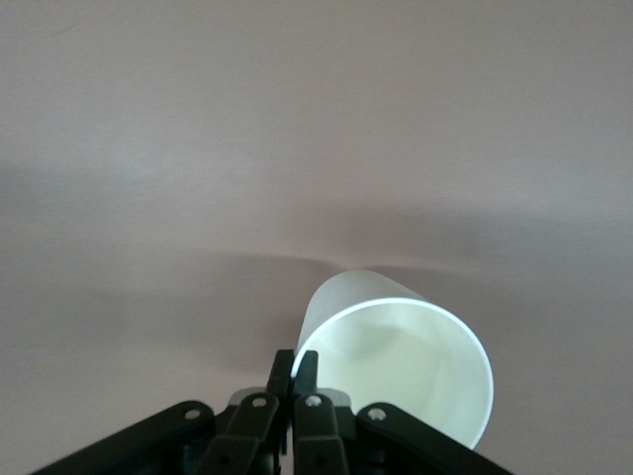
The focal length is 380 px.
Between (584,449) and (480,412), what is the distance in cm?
18.9

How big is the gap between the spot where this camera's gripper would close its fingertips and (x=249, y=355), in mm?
94

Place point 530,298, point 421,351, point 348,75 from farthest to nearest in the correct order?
1. point 530,298
2. point 348,75
3. point 421,351

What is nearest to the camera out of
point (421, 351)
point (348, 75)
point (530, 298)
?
point (421, 351)

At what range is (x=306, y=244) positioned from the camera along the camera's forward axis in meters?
0.243

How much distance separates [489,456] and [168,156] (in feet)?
0.962

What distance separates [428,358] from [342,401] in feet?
0.263

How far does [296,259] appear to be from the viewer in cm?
24.4

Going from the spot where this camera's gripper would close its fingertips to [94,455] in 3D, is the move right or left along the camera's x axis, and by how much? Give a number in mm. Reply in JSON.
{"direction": "left", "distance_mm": 45}

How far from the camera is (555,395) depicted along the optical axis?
0.260m

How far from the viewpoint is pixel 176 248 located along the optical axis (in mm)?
241

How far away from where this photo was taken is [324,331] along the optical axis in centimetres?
22.6

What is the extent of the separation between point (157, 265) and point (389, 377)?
0.156 m

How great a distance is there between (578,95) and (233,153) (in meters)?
0.217

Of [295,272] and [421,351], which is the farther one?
[295,272]

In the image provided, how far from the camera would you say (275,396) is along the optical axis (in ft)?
0.408

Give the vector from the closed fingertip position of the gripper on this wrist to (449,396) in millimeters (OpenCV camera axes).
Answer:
(67, 5, 2)

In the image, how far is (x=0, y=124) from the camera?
0.229m

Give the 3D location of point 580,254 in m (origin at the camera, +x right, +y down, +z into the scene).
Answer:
(0.170, 0.009, 0.249)

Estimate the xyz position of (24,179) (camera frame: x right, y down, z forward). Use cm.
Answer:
(-18.2, -3.8, 23.4)

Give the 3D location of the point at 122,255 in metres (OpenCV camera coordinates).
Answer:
(-0.125, 0.009, 0.241)

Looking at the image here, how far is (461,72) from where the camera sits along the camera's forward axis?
233mm

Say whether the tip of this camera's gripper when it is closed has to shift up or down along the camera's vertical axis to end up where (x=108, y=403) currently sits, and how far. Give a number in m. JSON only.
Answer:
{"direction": "down", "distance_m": 0.045}

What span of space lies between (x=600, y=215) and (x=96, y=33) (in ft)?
1.090

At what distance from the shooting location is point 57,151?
232 mm
